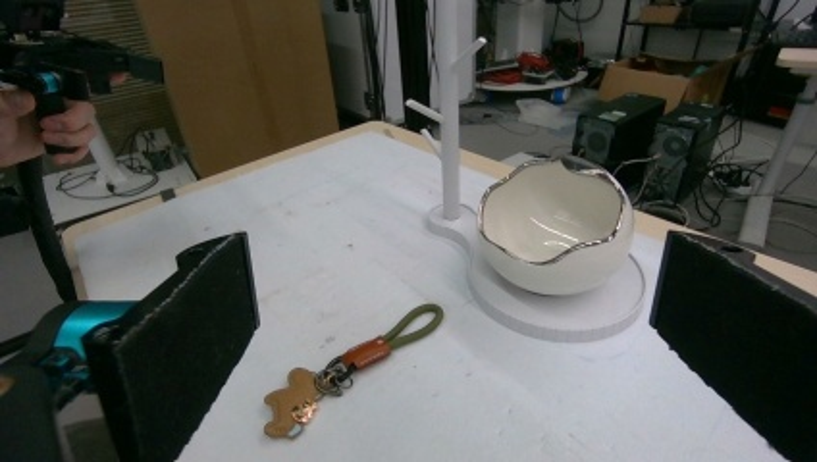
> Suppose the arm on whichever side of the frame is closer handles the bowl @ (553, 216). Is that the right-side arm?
yes
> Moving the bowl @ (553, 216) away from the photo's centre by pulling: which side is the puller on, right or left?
right
